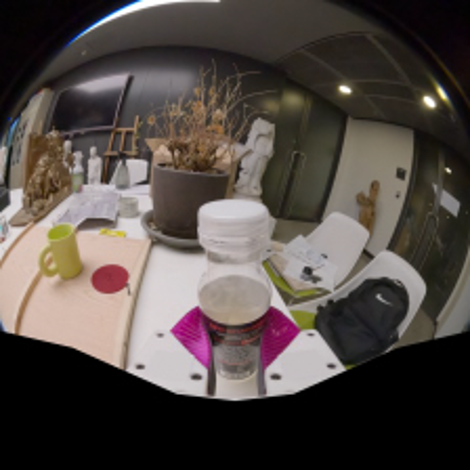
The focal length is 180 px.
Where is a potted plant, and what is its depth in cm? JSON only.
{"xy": [202, 131], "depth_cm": 47.9}
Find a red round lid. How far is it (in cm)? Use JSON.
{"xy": [105, 280], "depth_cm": 29.5}
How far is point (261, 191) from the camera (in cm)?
238.6
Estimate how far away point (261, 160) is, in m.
2.081
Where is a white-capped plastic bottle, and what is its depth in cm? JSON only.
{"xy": [236, 290], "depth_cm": 9.3}
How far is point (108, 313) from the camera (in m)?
0.231
